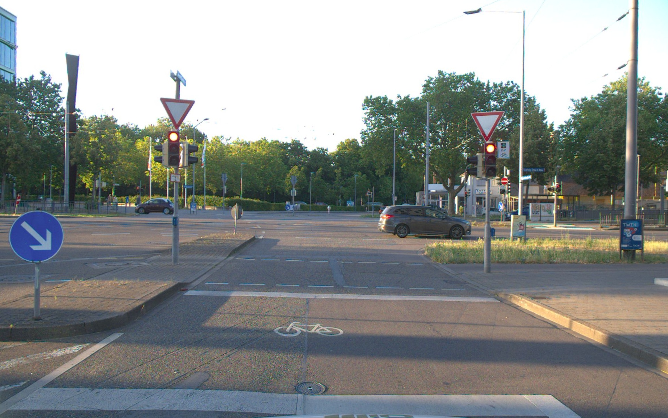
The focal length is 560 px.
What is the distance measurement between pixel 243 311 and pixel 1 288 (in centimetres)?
530

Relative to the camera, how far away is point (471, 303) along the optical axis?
9.53 m

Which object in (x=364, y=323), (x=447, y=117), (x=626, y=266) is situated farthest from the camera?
(x=447, y=117)

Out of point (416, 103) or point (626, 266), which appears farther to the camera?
point (416, 103)

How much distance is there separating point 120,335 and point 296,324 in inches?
87.9

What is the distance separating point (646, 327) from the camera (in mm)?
7031

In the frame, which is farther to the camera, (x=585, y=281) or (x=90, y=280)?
(x=585, y=281)

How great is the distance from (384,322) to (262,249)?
1160cm

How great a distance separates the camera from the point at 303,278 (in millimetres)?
12325

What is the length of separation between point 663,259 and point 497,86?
55.9 metres

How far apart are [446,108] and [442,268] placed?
54.8m

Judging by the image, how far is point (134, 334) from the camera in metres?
6.72

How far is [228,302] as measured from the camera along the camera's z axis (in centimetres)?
902

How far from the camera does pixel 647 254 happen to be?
17.6 meters

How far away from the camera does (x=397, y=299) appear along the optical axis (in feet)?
32.2

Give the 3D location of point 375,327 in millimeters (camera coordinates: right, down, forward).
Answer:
(483, 1539, 7422)

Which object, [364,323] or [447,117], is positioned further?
[447,117]

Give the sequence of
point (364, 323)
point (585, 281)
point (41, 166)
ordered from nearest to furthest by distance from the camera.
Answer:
1. point (364, 323)
2. point (585, 281)
3. point (41, 166)

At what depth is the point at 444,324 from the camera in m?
7.74

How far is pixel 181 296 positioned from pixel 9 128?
205 ft

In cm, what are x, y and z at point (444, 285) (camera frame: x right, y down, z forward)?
(222, 161, 1192)

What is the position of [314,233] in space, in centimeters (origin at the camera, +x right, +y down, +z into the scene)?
(-121, 130, 2751)

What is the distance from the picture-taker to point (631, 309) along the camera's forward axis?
8434mm
